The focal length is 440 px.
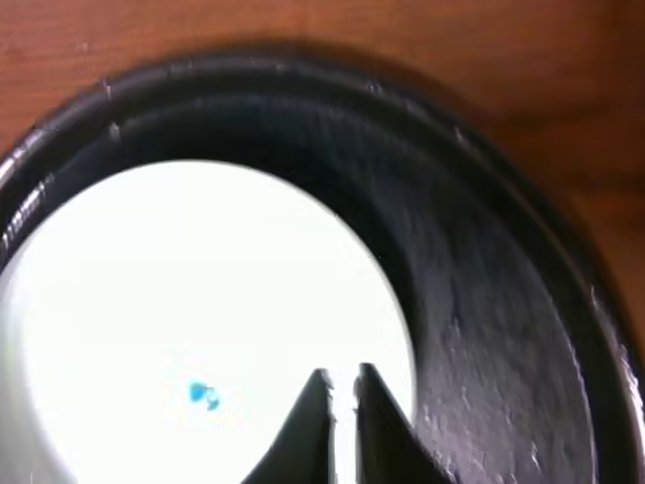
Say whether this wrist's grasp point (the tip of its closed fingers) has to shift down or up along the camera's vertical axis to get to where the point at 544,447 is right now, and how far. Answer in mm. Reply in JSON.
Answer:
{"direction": "down", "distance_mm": 48}

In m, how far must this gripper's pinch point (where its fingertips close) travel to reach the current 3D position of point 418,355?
0.101

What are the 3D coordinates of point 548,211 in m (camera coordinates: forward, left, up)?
(0.168, -0.089, 0.012)

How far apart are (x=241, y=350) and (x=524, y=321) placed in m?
0.126

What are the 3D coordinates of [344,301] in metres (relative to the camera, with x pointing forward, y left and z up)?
(0.192, -0.010, -0.026)

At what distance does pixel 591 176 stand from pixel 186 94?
7.15 inches

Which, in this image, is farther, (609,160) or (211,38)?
(211,38)

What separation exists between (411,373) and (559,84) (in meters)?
0.137

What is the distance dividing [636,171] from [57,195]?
0.274 m

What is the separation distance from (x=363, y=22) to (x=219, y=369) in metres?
0.177

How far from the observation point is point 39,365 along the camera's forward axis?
240 mm

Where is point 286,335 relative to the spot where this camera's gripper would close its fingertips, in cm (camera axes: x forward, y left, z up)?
(10.5, 1.8, -0.8)

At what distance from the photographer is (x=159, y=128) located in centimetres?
21.4

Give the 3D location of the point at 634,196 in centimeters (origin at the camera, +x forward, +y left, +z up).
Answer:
(17.1, -12.5, 1.8)

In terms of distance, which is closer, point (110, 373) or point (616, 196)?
point (616, 196)

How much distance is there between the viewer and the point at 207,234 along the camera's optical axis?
0.687 feet

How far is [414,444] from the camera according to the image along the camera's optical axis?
0.202ft

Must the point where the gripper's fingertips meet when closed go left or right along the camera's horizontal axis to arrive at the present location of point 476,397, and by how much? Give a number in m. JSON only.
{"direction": "right", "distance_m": 0.062}

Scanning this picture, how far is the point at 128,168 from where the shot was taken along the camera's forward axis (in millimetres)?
222

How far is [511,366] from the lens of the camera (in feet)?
0.577

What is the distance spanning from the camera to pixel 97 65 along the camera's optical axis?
23.9 cm

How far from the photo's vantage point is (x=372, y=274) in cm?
18.9

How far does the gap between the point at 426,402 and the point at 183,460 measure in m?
0.124

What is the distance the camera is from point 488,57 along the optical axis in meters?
0.187

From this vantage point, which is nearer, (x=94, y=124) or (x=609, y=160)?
(x=609, y=160)
